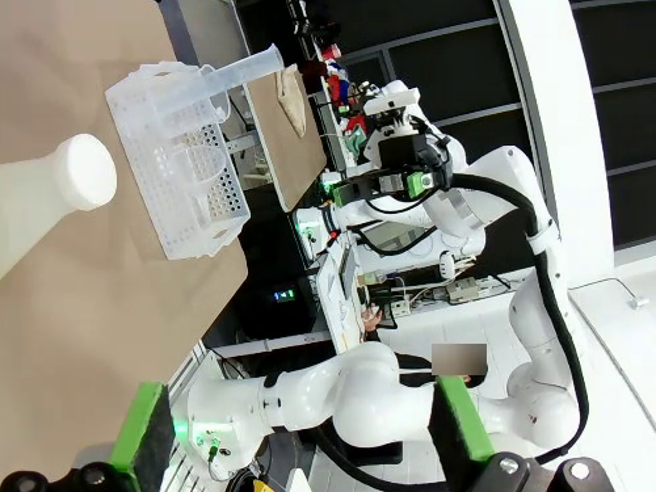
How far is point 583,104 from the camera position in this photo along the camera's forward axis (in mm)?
4092

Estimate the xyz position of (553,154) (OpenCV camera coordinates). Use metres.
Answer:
(2.228, -0.913, 4.288)

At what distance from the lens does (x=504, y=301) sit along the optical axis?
14.674 ft

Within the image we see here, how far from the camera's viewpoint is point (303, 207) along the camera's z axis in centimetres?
205.3

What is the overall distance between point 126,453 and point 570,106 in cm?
490.9

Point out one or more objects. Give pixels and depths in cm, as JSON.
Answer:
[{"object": "flask", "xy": [11, 204], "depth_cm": 28.2}]

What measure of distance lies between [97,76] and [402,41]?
4277mm

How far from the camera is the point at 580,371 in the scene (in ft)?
2.16

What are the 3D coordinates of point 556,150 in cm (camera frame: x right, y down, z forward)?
(226.8, -95.2, 427.2)

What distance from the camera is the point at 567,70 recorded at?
158.24 inches

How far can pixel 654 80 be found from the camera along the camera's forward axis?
3914 millimetres

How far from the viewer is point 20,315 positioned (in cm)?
37.9

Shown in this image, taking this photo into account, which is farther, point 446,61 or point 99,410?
point 446,61

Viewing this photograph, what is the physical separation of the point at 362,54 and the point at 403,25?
50.5 centimetres

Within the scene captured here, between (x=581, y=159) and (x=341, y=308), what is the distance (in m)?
3.45

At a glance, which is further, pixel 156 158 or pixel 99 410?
pixel 156 158

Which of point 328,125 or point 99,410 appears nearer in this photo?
point 99,410

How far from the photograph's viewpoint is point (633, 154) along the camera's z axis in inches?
165.90
